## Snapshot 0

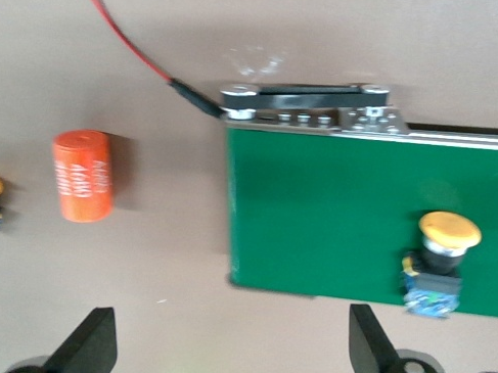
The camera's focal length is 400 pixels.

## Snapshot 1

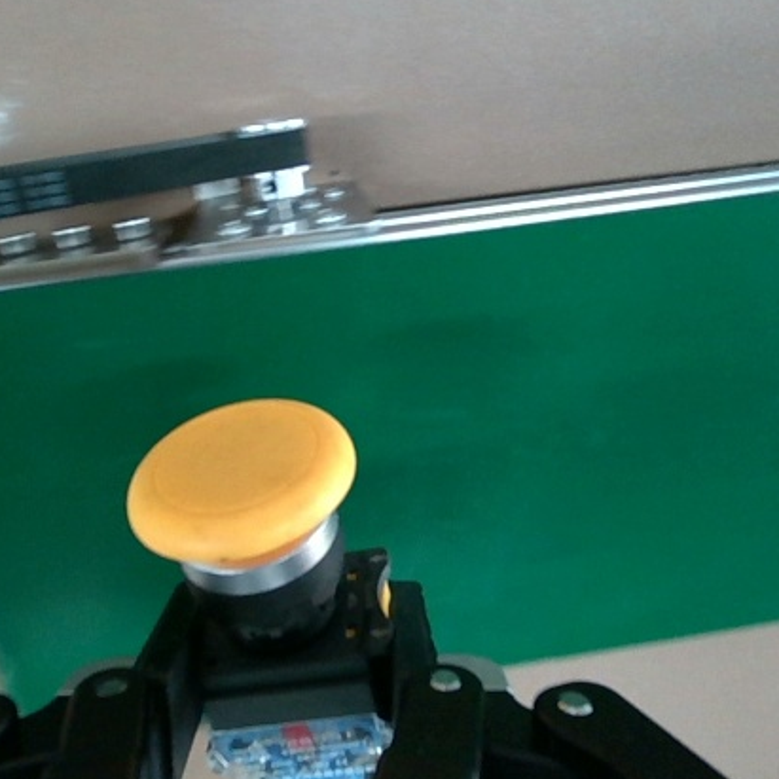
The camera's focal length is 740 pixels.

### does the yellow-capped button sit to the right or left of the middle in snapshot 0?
right

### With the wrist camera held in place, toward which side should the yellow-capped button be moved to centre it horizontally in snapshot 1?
right

